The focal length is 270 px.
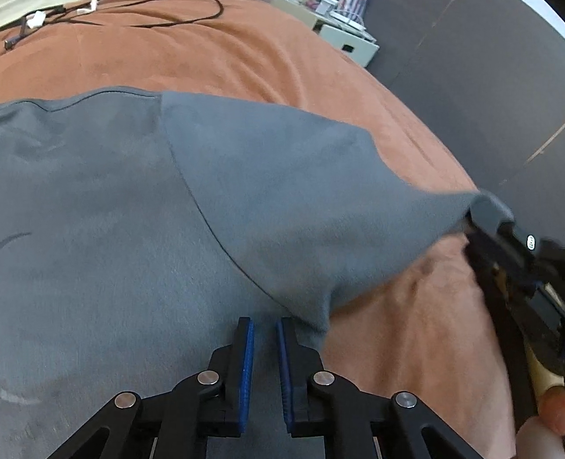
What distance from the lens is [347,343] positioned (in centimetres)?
13.1

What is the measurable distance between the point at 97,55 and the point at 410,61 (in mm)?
1302

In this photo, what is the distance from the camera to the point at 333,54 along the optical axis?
316 millimetres

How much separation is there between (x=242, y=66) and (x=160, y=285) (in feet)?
0.751

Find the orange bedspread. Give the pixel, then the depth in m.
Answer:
[216,65], 0.224 m

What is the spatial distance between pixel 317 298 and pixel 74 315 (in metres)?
0.114

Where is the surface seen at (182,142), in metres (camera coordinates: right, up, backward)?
(-0.063, 0.058, -0.160)

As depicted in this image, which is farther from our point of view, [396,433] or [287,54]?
[287,54]

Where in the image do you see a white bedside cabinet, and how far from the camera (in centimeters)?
(348,39), 94.5 centimeters

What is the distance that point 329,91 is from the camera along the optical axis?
270 millimetres

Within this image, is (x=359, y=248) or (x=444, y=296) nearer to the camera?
(x=359, y=248)

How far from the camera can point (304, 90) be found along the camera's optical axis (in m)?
0.251

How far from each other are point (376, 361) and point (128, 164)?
0.181 meters

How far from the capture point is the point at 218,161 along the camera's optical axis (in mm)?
161

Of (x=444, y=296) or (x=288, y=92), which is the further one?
(x=288, y=92)

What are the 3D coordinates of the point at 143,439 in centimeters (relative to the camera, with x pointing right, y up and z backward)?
(-3.8, -5.7, -5.0)

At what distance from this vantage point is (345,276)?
0.130m

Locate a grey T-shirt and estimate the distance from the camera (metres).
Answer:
[85,223], 0.111 metres

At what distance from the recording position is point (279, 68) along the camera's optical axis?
0.809ft

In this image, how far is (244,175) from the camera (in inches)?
6.30
